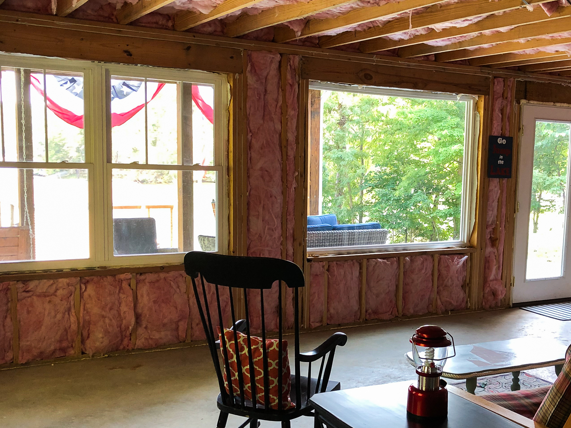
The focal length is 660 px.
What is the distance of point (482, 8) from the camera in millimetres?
4130

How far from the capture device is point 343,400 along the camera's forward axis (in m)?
2.32

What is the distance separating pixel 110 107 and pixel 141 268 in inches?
48.0

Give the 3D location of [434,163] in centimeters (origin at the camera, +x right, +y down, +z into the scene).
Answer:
(193, -66, 845)

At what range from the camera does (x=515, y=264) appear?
22.1 feet

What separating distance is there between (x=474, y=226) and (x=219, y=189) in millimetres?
2702

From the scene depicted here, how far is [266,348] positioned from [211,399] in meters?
1.47

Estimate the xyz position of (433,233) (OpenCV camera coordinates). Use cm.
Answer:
(174, 22, 759)

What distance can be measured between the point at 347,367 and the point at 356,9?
2500 millimetres

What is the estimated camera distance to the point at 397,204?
8372 millimetres

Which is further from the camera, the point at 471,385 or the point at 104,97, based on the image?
the point at 104,97

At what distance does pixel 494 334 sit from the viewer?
18.2 ft

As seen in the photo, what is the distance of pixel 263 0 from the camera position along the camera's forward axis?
14.2 ft

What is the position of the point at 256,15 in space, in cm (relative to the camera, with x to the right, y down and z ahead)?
(-20, -142, 488)

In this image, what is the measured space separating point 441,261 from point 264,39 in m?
2.68

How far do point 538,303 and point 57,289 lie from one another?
190 inches

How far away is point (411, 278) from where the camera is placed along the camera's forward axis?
20.4ft

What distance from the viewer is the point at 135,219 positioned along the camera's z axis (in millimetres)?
5184

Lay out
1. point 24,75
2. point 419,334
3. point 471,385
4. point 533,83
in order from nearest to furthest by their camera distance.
point 419,334, point 471,385, point 24,75, point 533,83

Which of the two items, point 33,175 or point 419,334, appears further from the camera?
point 33,175

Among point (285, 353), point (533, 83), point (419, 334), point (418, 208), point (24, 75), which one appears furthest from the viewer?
point (418, 208)

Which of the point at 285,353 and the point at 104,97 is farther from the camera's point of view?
the point at 104,97

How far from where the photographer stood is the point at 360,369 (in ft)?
15.1
